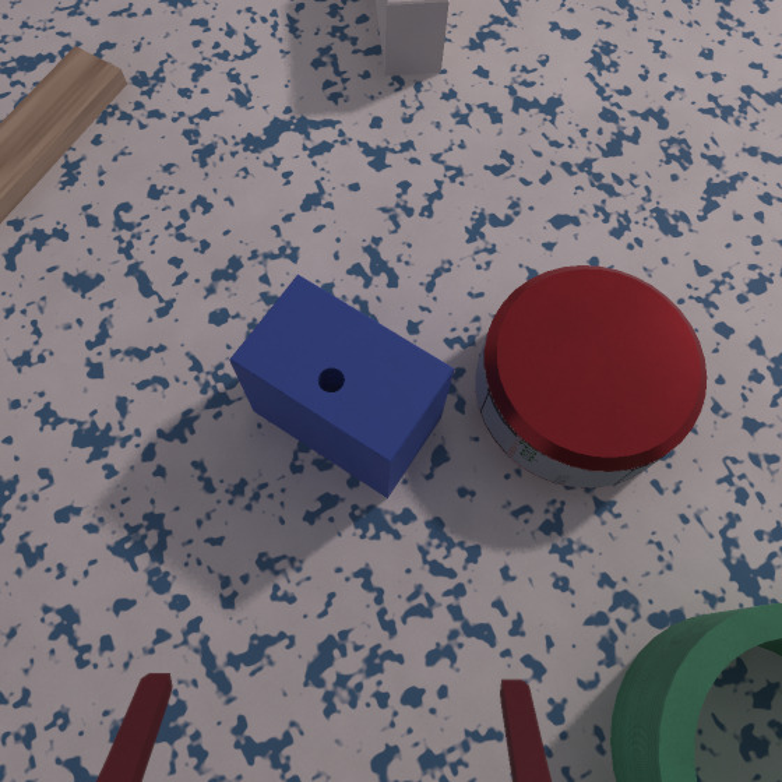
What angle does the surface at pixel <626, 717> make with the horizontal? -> 90°
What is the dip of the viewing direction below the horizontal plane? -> 69°
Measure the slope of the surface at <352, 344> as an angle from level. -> 0°
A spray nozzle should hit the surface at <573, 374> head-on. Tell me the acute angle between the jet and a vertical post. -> 0°
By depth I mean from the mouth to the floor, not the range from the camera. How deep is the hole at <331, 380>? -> 0.6 inches
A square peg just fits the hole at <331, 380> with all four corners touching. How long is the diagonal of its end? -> 0.4 inches
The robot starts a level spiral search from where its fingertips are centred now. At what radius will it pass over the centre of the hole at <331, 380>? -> 3.7 inches
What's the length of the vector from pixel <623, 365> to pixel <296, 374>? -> 4.8 inches
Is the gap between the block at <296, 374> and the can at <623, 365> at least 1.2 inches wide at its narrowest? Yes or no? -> no
